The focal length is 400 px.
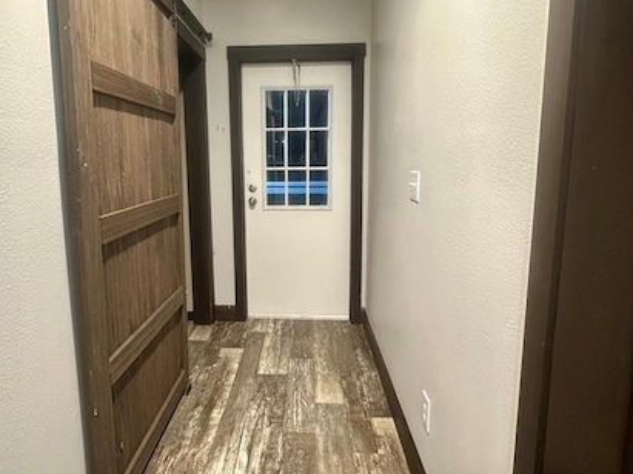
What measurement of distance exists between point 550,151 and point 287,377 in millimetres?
1986

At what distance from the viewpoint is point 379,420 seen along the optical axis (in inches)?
79.4

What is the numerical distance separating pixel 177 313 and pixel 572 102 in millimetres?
1854

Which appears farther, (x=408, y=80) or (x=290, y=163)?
(x=290, y=163)

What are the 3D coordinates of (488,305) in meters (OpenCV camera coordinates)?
(0.40, 0.16, 1.00)

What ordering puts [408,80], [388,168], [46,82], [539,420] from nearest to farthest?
[539,420] < [46,82] < [408,80] < [388,168]

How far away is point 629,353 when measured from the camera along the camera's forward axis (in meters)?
0.70

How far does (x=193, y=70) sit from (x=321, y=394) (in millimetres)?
2222

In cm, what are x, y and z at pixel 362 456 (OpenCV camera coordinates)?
(18, 91, 178)

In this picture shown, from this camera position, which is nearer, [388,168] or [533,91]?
[533,91]

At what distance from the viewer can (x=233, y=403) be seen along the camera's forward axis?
210 cm

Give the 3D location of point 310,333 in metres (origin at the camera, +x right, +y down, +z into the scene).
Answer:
(-0.06, 0.68, 2.94)

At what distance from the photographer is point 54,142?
1.03 metres

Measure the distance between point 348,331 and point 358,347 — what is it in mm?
234

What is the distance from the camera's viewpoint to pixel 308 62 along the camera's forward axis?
2.75m

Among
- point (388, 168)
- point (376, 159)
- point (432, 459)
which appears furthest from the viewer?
point (376, 159)

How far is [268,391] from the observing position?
221cm

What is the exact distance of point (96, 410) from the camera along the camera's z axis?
1.24 metres

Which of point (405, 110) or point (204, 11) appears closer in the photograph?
point (405, 110)

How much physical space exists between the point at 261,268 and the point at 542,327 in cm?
248

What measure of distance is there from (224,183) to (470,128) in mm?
2103

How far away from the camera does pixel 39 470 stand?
41.2 inches

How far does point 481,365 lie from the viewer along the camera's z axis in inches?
41.1
